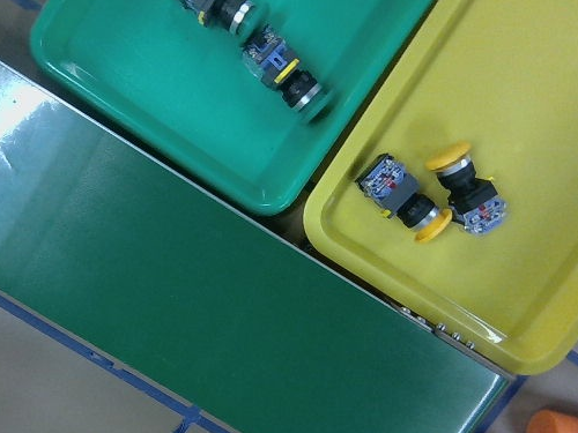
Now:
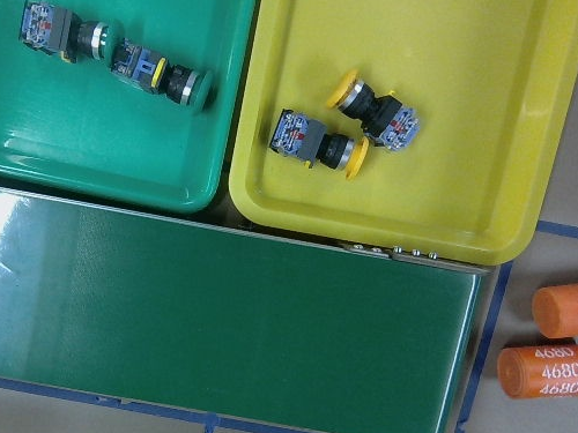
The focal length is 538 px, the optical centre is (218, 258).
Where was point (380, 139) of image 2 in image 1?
[463, 217]
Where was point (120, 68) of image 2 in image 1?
[252, 52]
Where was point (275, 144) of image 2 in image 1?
[365, 183]
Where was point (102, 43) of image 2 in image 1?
[244, 20]
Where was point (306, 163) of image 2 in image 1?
[386, 212]
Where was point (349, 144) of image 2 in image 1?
[433, 211]
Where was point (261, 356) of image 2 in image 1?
[276, 377]
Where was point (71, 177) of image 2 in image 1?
[158, 134]
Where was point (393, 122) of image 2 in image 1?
[482, 207]
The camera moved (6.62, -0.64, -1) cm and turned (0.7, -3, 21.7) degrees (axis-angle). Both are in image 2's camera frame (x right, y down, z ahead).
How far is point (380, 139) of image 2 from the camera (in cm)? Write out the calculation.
In image 1: (463, 217)
Lens distortion: small
With the camera's turn undone = (463, 217) rotated by (-0.7, 3, -21.7) degrees = (464, 128)
Parallax in x = 464 - 380 = 84 px
Pixels from centre = 464 - 218 = 246 px
Depth = (focal length × move right - pixels from centre × move ahead) / parallax = (538 × 6.62 - 246 × (-1)) / 84 = (3561.56 - (-246)) / 84 = 3807.56 / 84 = 45.3 cm
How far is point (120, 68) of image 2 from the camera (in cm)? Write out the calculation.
In image 1: (252, 52)
Lens distortion: small
With the camera's turn undone = (252, 52) rotated by (-0.7, 3, -21.7) degrees = (202, 56)
Parallax in x = 202 - 120 = 82 px
Pixels from centre = 202 - 218 = -16 px
Depth = (focal length × move right - pixels from centre × move ahead) / parallax = (538 × 6.62 - (-16) × (-1)) / 82 = (3561.56 - 16) / 82 = 3545.56 / 82 = 43.2 cm
